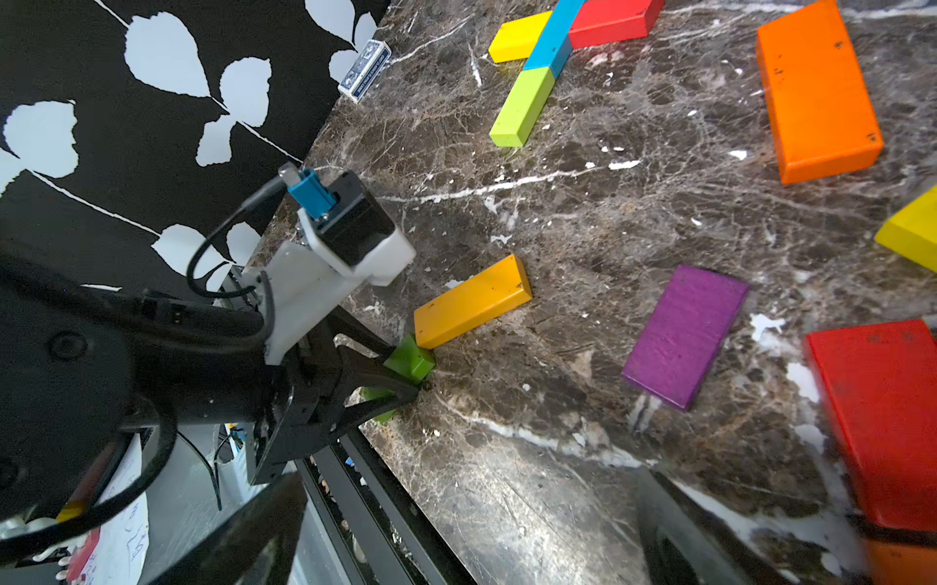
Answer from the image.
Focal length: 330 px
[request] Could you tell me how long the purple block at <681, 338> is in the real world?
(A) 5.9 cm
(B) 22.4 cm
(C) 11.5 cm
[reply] (A)
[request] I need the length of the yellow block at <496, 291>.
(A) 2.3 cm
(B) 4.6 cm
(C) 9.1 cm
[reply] (C)
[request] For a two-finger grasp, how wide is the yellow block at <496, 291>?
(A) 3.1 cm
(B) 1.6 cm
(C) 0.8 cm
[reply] (A)
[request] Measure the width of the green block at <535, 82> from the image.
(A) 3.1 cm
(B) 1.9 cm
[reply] (A)
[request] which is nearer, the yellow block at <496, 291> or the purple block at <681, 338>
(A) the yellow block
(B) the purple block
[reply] (B)
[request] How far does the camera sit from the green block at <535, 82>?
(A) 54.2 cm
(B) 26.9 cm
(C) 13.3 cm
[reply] (B)
